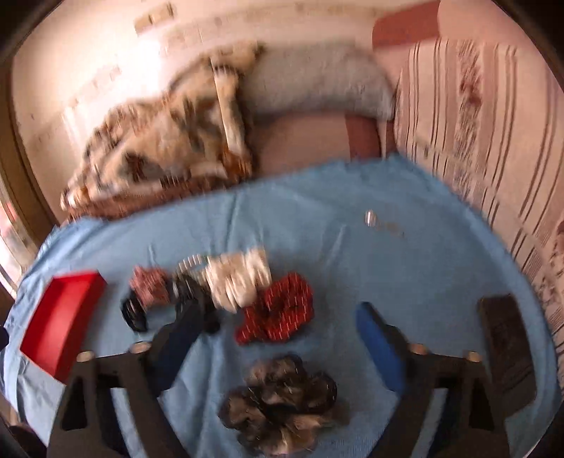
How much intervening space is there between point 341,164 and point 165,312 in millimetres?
501

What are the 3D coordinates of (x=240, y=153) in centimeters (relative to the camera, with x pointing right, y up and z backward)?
(-8.9, 21.1, -47.1)

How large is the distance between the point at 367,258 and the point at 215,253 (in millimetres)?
234

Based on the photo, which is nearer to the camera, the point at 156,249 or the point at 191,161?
the point at 156,249

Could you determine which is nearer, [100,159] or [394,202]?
[394,202]

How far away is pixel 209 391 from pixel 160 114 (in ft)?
1.89

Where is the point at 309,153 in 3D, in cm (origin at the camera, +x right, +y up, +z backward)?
(8.0, 23.1, -51.8)

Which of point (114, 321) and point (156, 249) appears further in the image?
point (156, 249)

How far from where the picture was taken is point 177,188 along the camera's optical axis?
50.5cm

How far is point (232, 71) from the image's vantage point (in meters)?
0.37

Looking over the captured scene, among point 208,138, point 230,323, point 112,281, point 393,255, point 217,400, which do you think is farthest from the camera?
point 208,138

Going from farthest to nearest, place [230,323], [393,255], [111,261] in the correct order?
1. [111,261]
2. [393,255]
3. [230,323]

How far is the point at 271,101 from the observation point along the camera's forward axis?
0.42m

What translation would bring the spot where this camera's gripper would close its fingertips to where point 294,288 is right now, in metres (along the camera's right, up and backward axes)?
(0.016, -0.012, -0.099)

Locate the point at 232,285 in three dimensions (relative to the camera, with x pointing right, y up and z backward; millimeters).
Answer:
(-52, -48, -239)

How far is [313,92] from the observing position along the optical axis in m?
0.41

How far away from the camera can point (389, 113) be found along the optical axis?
428mm

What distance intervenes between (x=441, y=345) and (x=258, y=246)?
0.29m

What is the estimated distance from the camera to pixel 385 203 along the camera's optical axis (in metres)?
0.36

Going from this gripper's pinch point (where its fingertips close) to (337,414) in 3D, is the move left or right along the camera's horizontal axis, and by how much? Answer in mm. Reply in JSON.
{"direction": "right", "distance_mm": 52}

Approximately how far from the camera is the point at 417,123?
1.176 feet

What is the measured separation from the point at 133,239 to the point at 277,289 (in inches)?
15.72

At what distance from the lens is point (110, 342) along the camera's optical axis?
0.757 feet

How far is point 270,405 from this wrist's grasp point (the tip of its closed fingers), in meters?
0.09

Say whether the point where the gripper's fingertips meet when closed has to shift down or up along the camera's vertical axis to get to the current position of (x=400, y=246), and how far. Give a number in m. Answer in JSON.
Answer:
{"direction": "up", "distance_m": 0.032}

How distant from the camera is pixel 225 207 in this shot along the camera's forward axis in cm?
44.8

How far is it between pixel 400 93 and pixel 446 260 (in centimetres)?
42.4
